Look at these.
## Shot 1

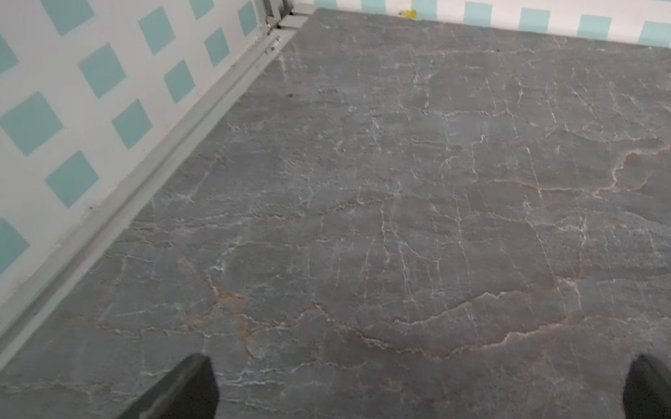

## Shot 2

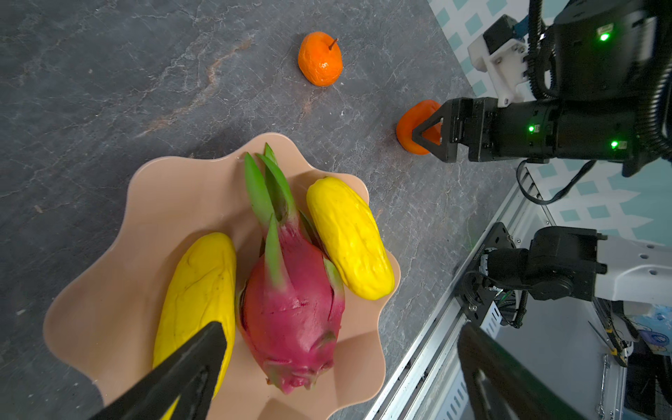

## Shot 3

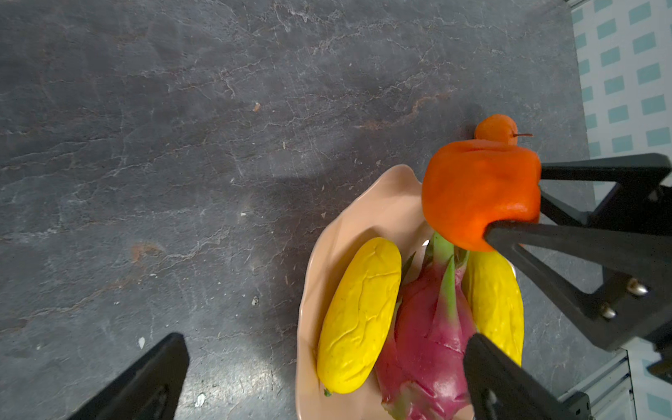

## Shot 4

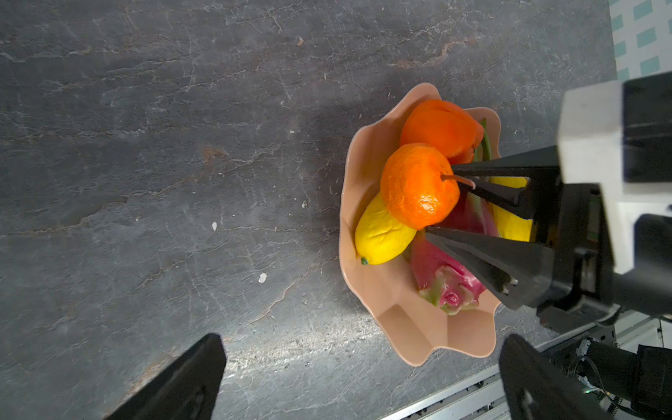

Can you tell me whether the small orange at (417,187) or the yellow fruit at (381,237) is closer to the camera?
the small orange
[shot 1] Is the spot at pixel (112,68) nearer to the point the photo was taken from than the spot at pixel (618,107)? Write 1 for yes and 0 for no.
0
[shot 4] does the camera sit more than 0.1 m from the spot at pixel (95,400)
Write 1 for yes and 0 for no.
1
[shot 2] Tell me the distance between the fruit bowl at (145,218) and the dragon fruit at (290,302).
approx. 0.123 m
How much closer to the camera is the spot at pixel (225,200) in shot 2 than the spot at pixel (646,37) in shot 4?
0.316 m
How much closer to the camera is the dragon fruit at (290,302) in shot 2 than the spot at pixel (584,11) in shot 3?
0.484 m
